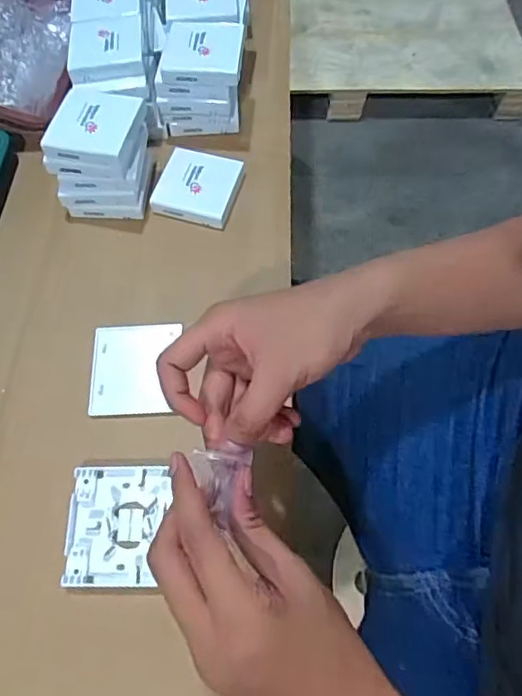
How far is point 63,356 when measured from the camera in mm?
584

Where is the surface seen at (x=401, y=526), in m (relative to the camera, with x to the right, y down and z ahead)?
(0.103, 0.127, 0.468)

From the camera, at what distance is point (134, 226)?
58.9cm

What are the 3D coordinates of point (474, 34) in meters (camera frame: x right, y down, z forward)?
(0.713, -1.057, 1.733)

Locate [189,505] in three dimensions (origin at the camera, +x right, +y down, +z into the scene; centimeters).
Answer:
(-4.2, 8.1, 32.0)

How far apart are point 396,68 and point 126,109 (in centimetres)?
133.1

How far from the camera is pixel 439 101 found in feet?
5.244

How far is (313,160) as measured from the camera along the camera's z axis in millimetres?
1677

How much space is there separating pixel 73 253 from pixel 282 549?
0.388 meters

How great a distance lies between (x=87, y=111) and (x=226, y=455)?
0.386 m

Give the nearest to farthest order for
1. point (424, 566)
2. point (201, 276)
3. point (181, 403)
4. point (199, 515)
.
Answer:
point (199, 515) → point (181, 403) → point (424, 566) → point (201, 276)

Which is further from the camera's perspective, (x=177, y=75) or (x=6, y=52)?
(x=6, y=52)

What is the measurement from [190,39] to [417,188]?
1.069 metres

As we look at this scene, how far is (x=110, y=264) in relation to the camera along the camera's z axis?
587 mm

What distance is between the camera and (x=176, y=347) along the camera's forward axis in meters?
0.350

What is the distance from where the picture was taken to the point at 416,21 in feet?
5.559

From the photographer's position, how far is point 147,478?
1.606 feet

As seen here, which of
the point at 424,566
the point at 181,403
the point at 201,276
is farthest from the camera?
the point at 201,276

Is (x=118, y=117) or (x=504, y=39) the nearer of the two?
(x=118, y=117)

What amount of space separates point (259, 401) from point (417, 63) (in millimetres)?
1666

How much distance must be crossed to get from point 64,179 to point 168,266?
148 mm

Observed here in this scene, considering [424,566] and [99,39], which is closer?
[424,566]

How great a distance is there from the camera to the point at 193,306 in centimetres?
62.5
